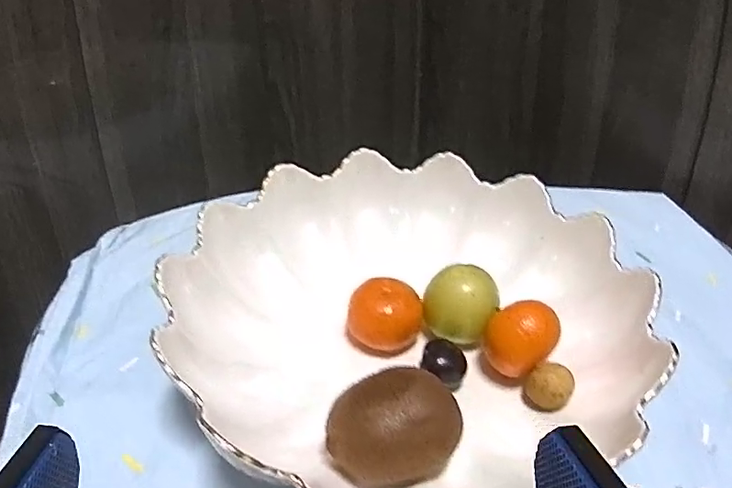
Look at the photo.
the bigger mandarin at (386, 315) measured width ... 43 mm
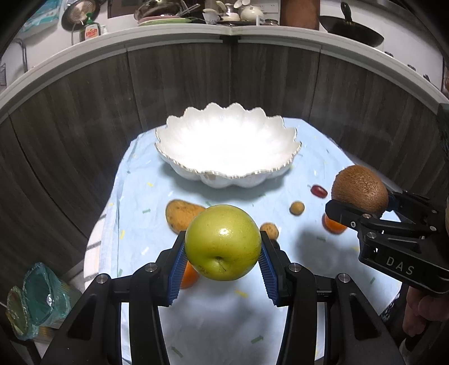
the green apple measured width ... 44 mm
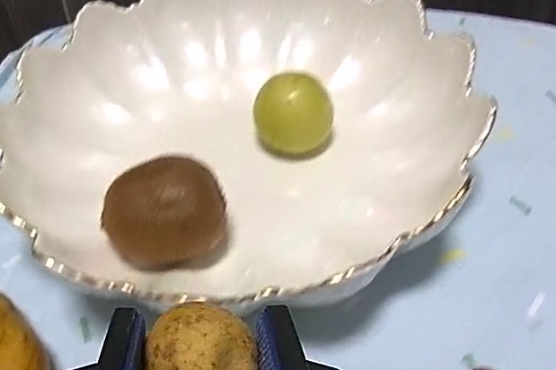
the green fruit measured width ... 46 mm
